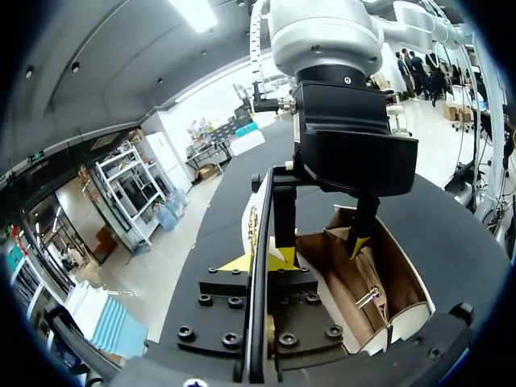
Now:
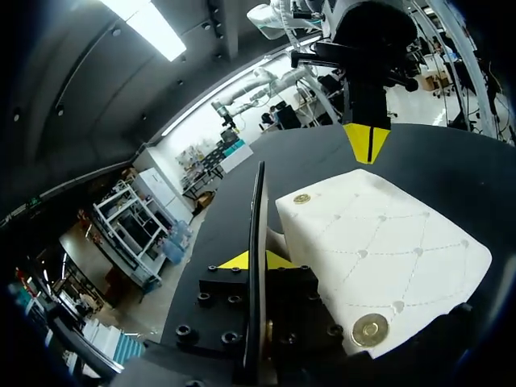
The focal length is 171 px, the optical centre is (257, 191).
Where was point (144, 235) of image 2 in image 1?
[141, 198]
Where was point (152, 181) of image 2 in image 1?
[158, 146]
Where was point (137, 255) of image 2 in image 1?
[131, 218]
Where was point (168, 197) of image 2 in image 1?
[171, 164]
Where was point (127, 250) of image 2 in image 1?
[123, 211]
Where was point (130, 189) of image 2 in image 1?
[134, 150]
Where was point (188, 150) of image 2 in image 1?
[199, 120]
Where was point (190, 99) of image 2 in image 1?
[210, 71]
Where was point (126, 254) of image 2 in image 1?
[120, 215]
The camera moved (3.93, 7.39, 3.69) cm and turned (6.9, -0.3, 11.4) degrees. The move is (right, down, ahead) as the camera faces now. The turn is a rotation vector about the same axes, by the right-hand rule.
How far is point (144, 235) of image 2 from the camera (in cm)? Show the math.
In image 1: (141, 198)
Lens distortion: too large to triangulate
Depth by eye ≈ 305.8 cm
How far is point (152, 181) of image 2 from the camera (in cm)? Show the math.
In image 1: (158, 146)
Lens distortion: too large to triangulate
Depth by eye ≈ 437.1 cm
